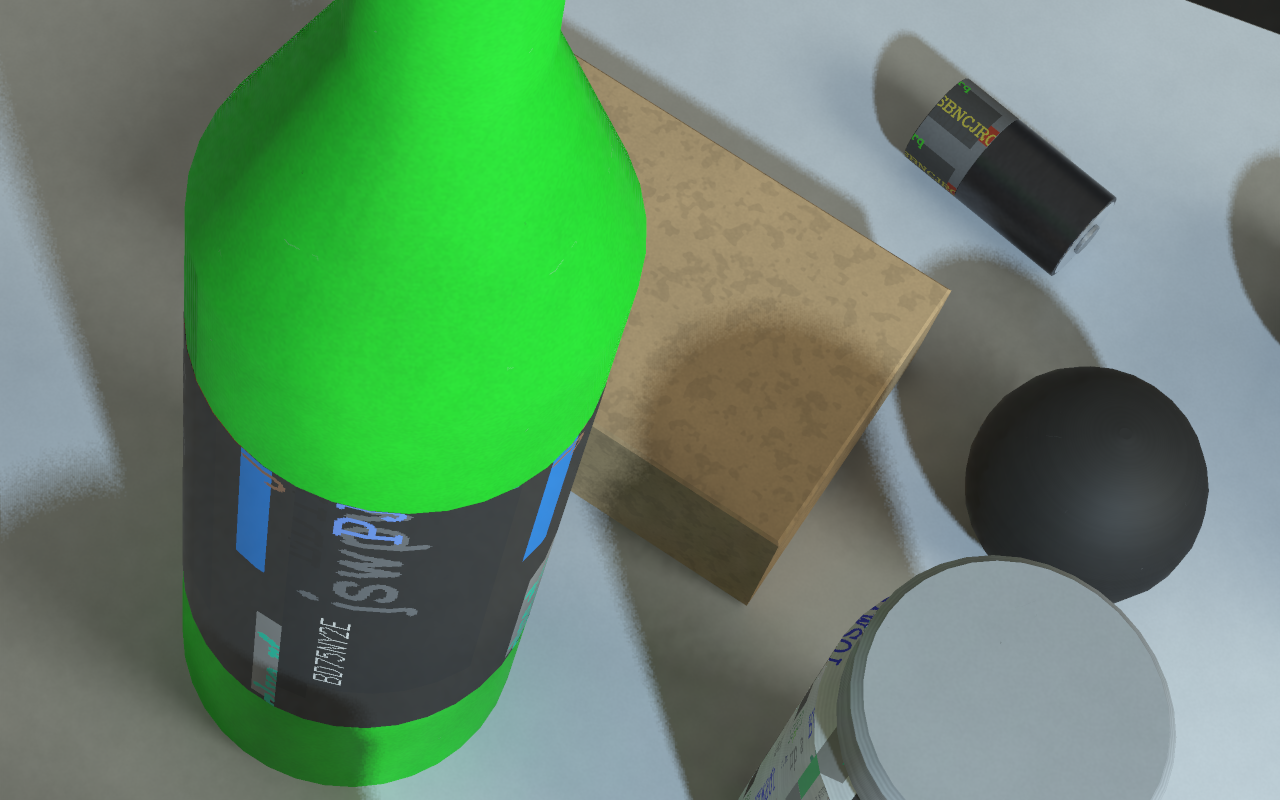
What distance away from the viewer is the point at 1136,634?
0.476 metres

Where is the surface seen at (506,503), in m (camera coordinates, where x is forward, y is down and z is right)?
(0.433, 0.018, -0.023)

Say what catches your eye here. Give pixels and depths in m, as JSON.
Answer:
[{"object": "ball", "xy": [1089, 479], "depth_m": 0.560}]

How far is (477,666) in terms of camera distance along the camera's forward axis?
0.513 metres

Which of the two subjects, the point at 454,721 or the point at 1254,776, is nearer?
the point at 454,721

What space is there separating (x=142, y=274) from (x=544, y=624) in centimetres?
13.1

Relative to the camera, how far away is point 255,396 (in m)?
0.404

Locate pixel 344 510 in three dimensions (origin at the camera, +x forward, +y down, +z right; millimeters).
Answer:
(424, 19, -50)

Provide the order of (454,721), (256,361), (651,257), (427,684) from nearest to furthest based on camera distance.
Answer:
(256,361) → (427,684) → (454,721) → (651,257)

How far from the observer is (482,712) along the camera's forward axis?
55.5cm

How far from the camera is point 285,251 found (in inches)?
14.93

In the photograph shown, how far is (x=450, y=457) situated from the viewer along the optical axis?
1.332ft

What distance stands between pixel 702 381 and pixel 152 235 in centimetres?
14.3

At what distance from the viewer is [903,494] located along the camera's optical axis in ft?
2.007

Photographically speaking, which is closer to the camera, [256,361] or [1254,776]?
[256,361]

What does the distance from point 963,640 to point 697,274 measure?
0.483 ft

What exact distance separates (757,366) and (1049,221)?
0.099 metres

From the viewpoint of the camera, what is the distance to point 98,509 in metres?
0.575
